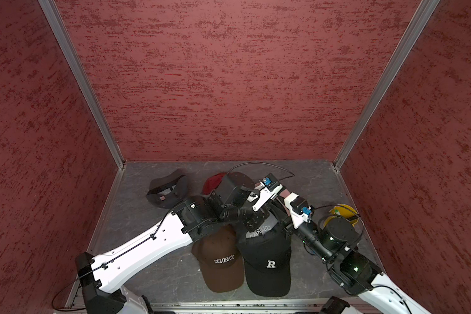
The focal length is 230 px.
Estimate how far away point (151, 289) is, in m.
0.829
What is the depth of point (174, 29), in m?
0.770
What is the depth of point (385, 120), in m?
0.926
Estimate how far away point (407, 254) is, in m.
0.814
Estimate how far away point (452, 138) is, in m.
0.663
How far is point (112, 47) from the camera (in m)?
0.825
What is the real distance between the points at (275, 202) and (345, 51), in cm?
64.9
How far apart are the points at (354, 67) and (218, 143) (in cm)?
64.5
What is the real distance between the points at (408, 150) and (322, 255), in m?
0.583
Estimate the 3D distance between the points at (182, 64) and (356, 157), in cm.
91.4
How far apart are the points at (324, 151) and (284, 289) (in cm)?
74.5
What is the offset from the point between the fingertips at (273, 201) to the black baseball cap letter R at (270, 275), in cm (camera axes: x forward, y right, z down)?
18.8, 3.4, 29.0
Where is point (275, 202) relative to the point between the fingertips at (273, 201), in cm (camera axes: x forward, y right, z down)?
-2.5, -0.2, 0.3
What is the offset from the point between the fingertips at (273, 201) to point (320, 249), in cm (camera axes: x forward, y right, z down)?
-11.1, 8.6, 10.9
